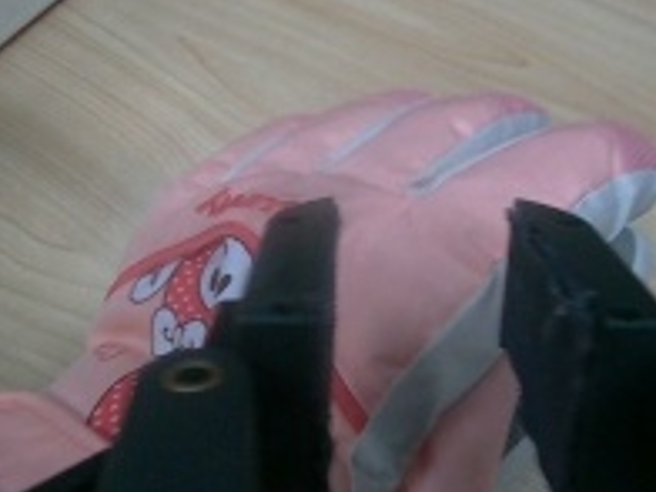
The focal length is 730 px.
The range from the camera to the spot at pixel (65,145) is 0.262 m.
Between the spot at pixel (647,410) and the spot at pixel (366,25), the greater distance from the camera belongs to the spot at pixel (366,25).
Looking at the spot at pixel (88,182) and the spot at pixel (326,466), what sits nearer the lens is the spot at pixel (326,466).
The z-distance from the camera to the spot at pixel (393,450) is 0.104 m.
